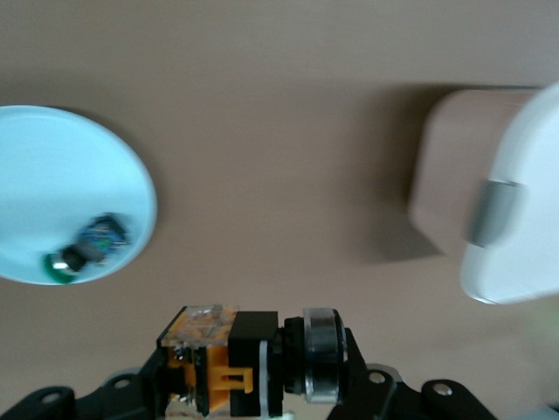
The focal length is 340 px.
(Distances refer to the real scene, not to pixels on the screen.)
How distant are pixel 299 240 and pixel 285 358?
332 millimetres

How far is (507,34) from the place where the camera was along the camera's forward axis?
0.41 meters

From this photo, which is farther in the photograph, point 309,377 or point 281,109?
point 281,109

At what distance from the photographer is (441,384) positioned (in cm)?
10.2

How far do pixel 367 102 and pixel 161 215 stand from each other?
26.9 cm

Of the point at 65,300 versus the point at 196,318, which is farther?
the point at 65,300

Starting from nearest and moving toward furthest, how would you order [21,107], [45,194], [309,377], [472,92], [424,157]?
[309,377]
[21,107]
[45,194]
[472,92]
[424,157]

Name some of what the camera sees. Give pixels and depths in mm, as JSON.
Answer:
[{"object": "green cap", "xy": [58, 270], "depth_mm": 343}, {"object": "orange switch", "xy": [216, 378], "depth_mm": 114}, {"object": "blue dish", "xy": [52, 166], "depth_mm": 325}]

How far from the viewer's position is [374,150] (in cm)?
42.2

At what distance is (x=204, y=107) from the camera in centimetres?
34.4

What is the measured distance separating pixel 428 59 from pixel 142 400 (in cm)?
42.9

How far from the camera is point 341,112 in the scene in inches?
15.30

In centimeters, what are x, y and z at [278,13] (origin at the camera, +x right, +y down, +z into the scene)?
(-0.4, -19.4, 32.6)

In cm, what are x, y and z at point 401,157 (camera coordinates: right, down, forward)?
(15.4, -7.2, 43.8)

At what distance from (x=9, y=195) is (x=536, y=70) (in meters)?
0.63

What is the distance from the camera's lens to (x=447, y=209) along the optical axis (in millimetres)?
368

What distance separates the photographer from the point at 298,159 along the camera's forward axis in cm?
39.8

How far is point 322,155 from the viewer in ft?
1.33
